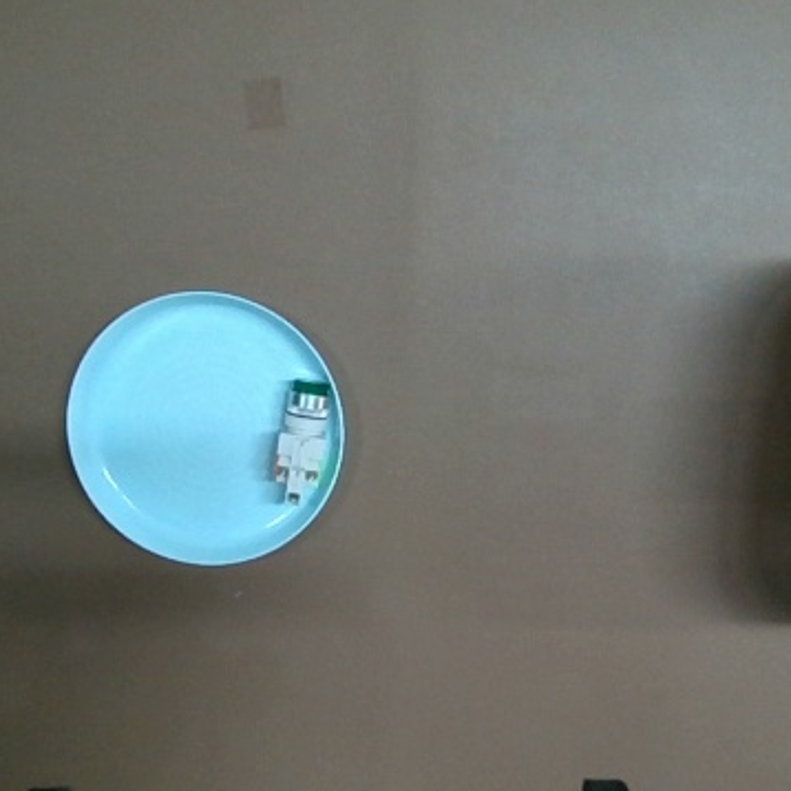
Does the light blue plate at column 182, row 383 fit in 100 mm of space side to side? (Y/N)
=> N.
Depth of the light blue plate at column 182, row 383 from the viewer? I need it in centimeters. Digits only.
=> 57.8
